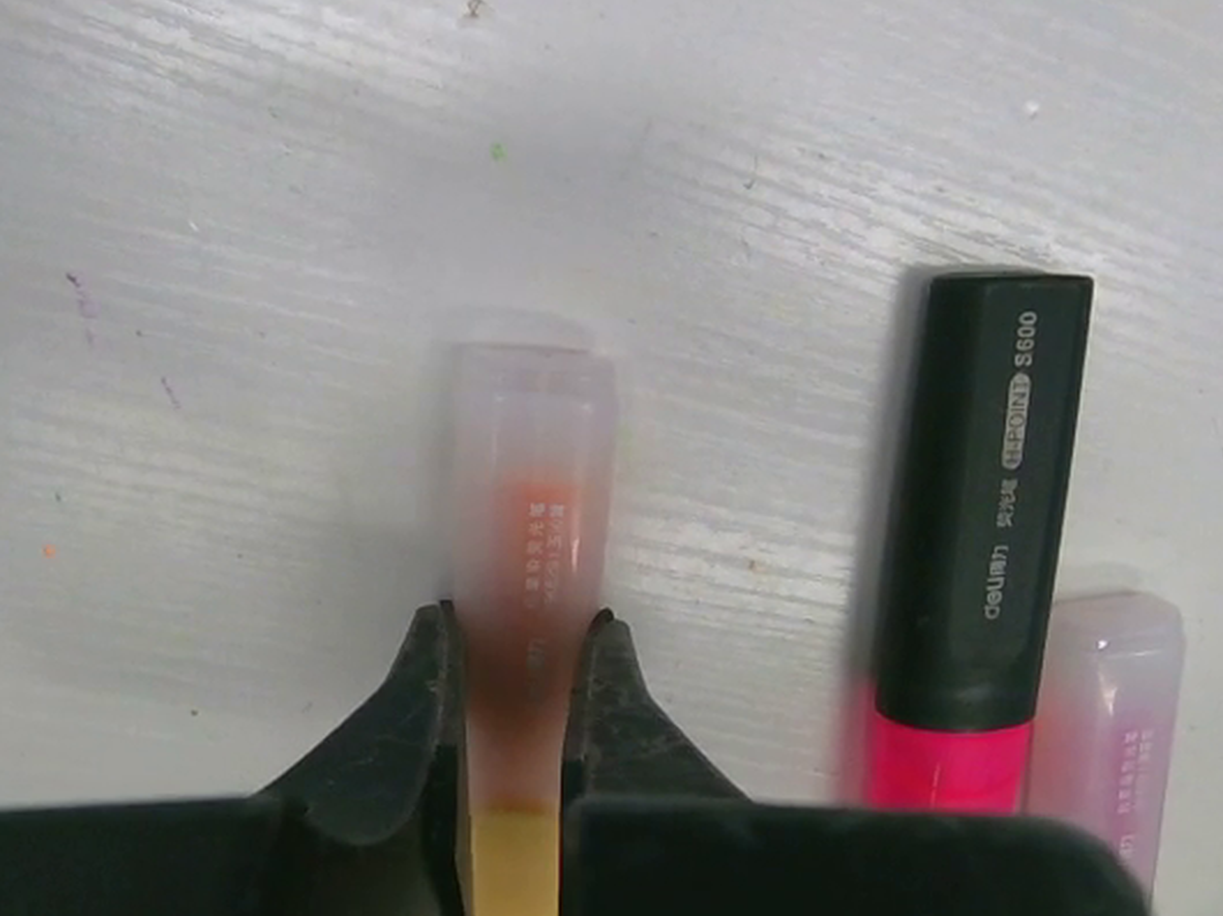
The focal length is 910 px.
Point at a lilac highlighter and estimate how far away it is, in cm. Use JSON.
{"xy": [1111, 707], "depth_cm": 15.3}
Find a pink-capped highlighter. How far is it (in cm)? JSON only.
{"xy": [991, 499], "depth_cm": 13.8}
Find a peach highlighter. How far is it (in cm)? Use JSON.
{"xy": [520, 591], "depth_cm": 13.9}
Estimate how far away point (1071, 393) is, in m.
0.14
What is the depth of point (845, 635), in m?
0.16
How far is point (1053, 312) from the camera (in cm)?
13.0
